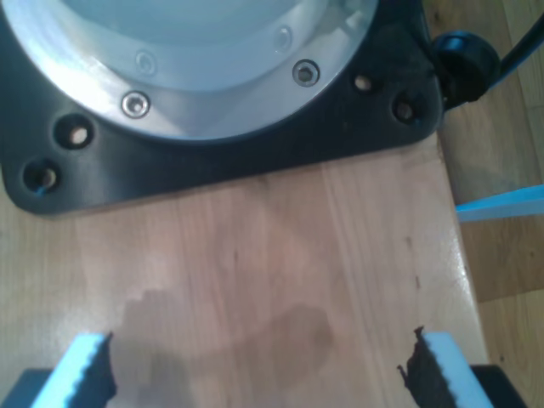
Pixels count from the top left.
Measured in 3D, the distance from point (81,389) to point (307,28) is 0.09 m.
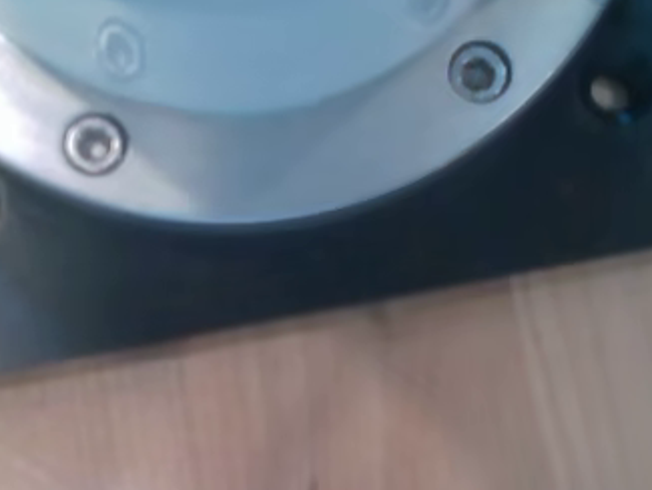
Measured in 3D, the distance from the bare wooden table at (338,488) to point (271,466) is 0.01 m.
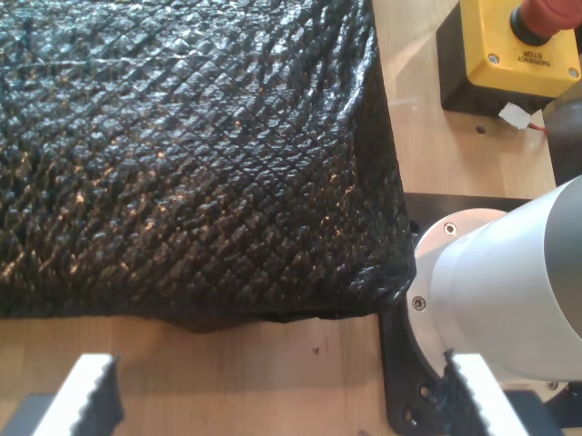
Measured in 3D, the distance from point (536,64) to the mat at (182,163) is 0.24 m.
